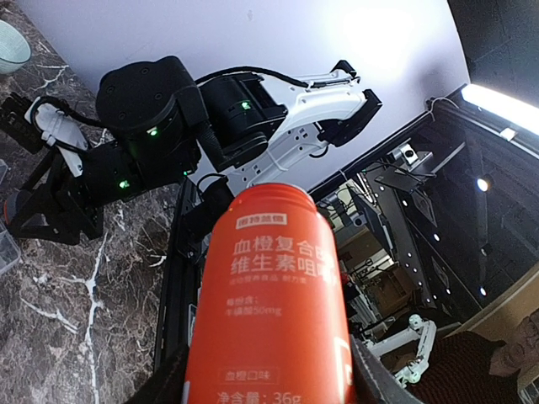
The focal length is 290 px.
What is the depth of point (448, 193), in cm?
411.4
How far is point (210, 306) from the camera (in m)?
0.082
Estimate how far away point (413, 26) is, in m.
0.623
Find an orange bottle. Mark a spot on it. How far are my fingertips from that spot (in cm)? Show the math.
Where the fingertips would meet: pixel (269, 356), depth: about 9.2 cm
Orange bottle: pixel (270, 345), depth: about 6.7 cm
Ahead = object depth - fingertip depth = 6.7 - 9.2 = -2.5 cm
Right of the fingertips: about 0.0 cm
Down from the fingertips: about -1.8 cm
Total distance = sqrt(ahead^2 + right^2 + down^2) = sqrt((-2.5)^2 + 0.0^2 + (-1.8)^2) = 3.1 cm
